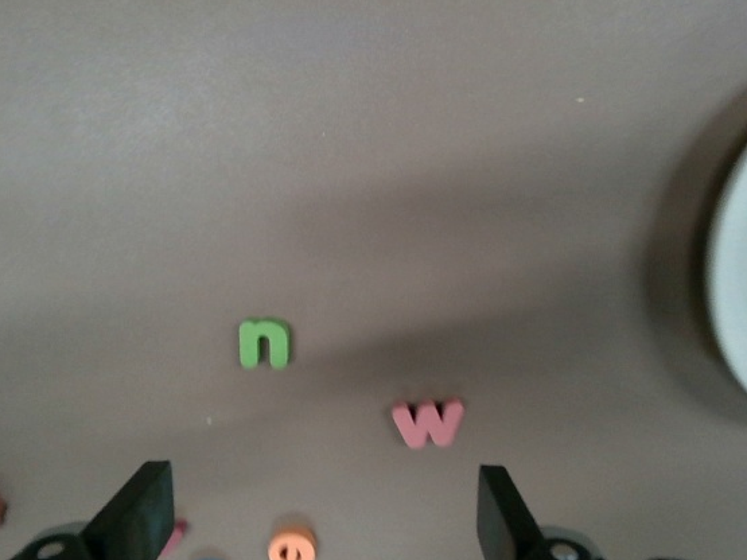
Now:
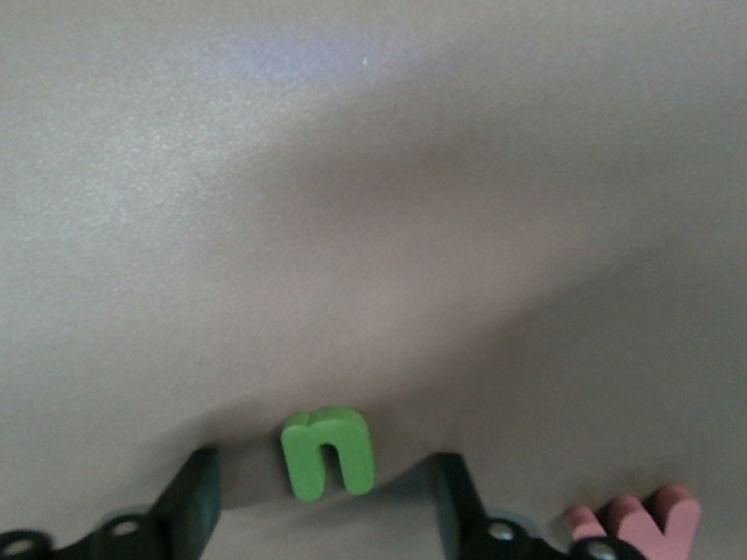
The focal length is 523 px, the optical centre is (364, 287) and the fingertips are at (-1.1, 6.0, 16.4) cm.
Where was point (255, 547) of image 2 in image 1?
[208, 392]
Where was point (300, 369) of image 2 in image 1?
[257, 292]
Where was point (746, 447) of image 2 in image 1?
[495, 381]
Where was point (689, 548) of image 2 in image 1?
[454, 431]
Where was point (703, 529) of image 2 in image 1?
[463, 422]
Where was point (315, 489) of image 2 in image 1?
[252, 361]
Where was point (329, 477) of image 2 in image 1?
[261, 355]
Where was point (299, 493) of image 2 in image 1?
[243, 362]
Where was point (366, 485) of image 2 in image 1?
[282, 365]
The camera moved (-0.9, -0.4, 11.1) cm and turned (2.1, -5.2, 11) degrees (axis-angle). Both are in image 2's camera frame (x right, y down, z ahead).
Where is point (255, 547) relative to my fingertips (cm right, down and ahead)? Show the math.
In image 1: (208, 392)
Lens distortion: small
With the camera's turn undone = (208, 392) rotated by (-2.1, 5.2, -11) degrees = (281, 433)
Parallax in y = 433 - 547 = -114 px
Pixels from centre = 433 - 287 = 146 px
Depth = (focal length · move down - pixels from centre · move ahead) / parallax = (523 · (-0.4) - 146 · 11.1) / (-114) = (-209.2 - 1620.6) / (-114) = -1829.8 / (-114) = 16.1 cm
Right of the camera = (x - centre x) · depth / focal length = (255 - 364) · 16.1 / 523 = -3.4 cm
Down from the camera = (y - centre y) · depth / focal length = (547 - 287) · 16.1 / 523 = 8.0 cm
Offset = (right, down, depth) - fingertips = (-3.4, 8.0, 16.1) - (-1.1, 6.0, 16.4) = (-2.3, 2.0, -0.3) cm
Between the fingers? no
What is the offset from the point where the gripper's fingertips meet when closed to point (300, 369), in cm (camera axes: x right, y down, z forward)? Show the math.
In image 1: (257, 292)
Lens distortion: small
With the camera's turn undone = (257, 292) rotated by (-2.1, 5.2, -11) degrees = (310, 326)
Parallax in y = 326 - 369 = -43 px
Pixels from centre = 326 - 287 = 39 px
Depth = (focal length · move down - pixels from centre · move ahead) / parallax = (523 · (-0.4) - 39 · 11.1) / (-43) = (-209.2 - 432.9) / (-43) = -642.1 / (-43) = 14.9 cm
Right of the camera = (x - centre x) · depth / focal length = (300 - 364) · 14.9 / 523 = -1.8 cm
Down from the camera = (y - centre y) · depth / focal length = (369 - 287) · 14.9 / 523 = 2.3 cm
Offset = (right, down, depth) - fingertips = (-1.8, 2.3, 14.9) - (-1.1, 6.0, 16.4) = (-0.7, -3.7, -1.5) cm
Between the fingers? no
